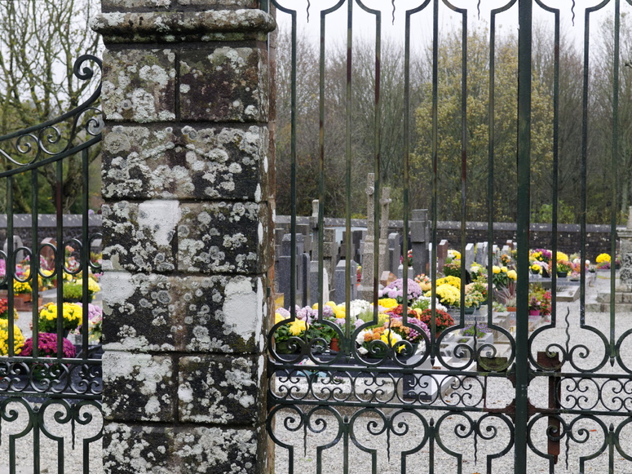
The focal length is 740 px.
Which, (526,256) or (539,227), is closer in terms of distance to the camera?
(526,256)

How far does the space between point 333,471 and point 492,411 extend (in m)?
2.24

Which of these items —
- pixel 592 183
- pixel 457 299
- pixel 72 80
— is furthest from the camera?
pixel 592 183

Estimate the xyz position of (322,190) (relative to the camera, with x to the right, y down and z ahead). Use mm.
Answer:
(30, -214, 3379)

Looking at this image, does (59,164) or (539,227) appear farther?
(539,227)

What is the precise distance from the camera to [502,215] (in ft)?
85.0

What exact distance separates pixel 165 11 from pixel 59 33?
1855 centimetres

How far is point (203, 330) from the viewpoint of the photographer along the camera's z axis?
328 cm

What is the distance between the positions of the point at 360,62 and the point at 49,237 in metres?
10.4

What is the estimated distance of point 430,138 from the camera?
23.8m

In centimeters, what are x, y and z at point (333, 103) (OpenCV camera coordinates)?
(62, -460, 2526)

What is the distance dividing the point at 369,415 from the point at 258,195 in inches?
138

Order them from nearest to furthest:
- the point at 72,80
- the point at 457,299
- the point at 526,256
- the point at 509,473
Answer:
the point at 526,256 < the point at 509,473 < the point at 457,299 < the point at 72,80

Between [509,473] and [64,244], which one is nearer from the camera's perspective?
[64,244]

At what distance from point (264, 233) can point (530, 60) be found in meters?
1.44

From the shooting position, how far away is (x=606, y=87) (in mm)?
23131

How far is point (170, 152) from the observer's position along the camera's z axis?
3.31 m

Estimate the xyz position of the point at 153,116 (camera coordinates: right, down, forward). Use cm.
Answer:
(-73, -54, 331)

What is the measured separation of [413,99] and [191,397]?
75.5 feet

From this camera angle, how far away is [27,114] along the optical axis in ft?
67.3

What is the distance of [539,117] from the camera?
26.3 meters

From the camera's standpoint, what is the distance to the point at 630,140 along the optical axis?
2358 cm

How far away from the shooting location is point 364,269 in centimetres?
1125
